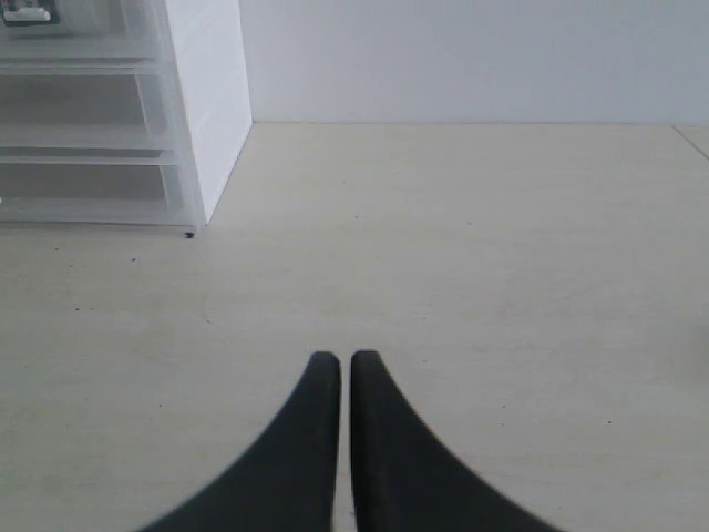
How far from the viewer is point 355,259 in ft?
1.48

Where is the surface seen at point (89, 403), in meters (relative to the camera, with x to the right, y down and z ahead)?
(-0.159, 0.096, 0.332)

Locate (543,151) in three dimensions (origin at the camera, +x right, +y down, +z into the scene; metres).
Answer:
(0.213, -0.104, 0.615)

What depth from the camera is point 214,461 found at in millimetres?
300

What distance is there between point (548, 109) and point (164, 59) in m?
0.45

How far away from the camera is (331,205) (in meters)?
0.52

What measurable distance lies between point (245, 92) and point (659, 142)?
1.570 feet

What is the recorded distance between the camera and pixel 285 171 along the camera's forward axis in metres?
0.58

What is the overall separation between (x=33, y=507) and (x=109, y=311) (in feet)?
0.48

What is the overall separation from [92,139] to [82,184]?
1.86 inches

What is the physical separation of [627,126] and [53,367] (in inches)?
25.62

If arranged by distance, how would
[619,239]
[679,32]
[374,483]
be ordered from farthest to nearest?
[679,32]
[619,239]
[374,483]

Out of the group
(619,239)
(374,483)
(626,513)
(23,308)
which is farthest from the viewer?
(619,239)

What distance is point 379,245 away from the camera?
18.33 inches

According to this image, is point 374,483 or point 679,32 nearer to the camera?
point 374,483

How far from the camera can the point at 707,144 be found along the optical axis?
0.63 metres

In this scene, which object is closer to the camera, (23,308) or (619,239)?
(23,308)

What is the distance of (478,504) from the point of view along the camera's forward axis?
6.5 cm

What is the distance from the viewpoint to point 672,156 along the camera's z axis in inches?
23.64

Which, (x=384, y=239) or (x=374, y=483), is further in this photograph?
(x=384, y=239)

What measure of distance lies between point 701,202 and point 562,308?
23.2cm

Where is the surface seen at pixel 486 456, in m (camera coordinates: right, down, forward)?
(0.073, 0.117, 0.302)

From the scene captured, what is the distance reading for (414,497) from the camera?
66mm
